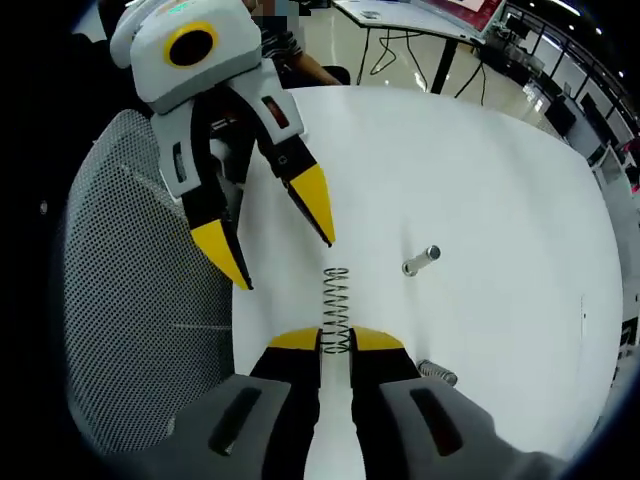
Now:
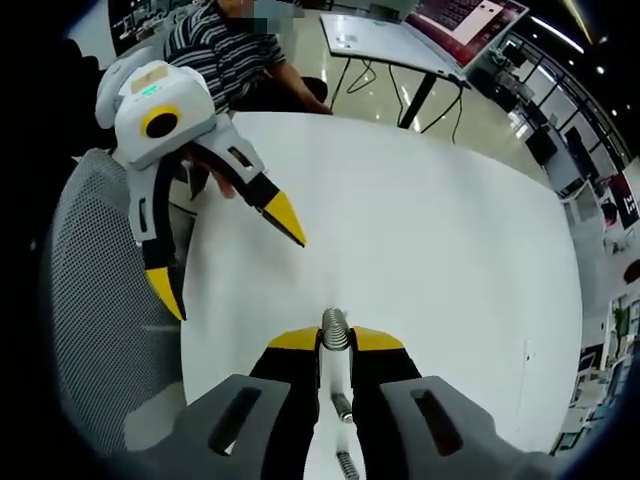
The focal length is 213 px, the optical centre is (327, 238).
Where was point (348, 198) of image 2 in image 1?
[401, 153]
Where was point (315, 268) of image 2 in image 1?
[382, 218]
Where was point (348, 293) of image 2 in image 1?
[418, 241]
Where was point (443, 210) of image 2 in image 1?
[488, 164]
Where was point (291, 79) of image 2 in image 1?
[313, 68]
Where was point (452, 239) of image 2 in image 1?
[502, 191]
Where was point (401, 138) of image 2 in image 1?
[432, 103]
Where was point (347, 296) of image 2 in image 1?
[418, 244]
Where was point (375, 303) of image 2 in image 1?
[446, 251]
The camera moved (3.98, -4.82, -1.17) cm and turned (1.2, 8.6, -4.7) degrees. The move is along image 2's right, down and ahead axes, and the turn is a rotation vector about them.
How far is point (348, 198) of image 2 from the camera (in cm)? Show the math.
Match in image 1: (401, 153)
Lens distortion: too large to triangulate
Depth ≈ 28.3 cm
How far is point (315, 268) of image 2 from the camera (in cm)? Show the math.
Match in image 1: (382, 218)
Lens distortion: small
Corrected for the turn = (382, 218) rotated by (-1.2, -8.6, 4.7) degrees = (350, 226)
Shift in y = 226 - 268 = -42 px
Pixels from centre = 226 - 238 = -12 px
Depth = (focal length · move down - pixels from centre · move ahead) / shift = (213 · (-4.82) - (-12) · (-1.17)) / (-42) = (-1026.66 - 14.04) / (-42) = -1040.7 / (-42) = 24.8 cm
